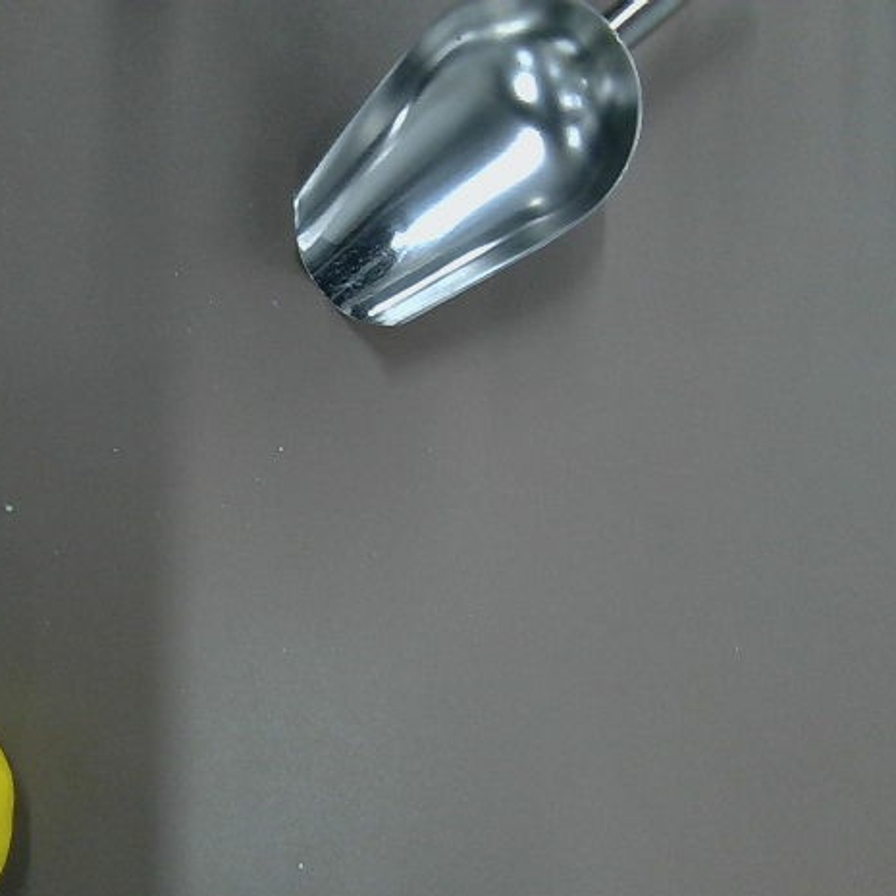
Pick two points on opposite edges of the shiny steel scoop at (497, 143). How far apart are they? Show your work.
True size ≈ 9.4 cm
Endpoints: (404, 59), (581, 219)
Size in pixels = sqrt((581 - 404)^2 + (219 - 59)^2) = 239 px
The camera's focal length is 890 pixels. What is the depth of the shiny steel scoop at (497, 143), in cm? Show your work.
Depth = focal length * true size / size in pixels = 890 * 9.4 / 239 = 35.0 cm
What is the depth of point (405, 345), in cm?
38.4
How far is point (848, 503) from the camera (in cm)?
39.1
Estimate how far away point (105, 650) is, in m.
0.382
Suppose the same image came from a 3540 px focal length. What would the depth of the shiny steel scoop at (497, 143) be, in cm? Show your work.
Depth = focal length * true size / size in pixels = 3540 * 9.4 / 239 = 139.2 cm
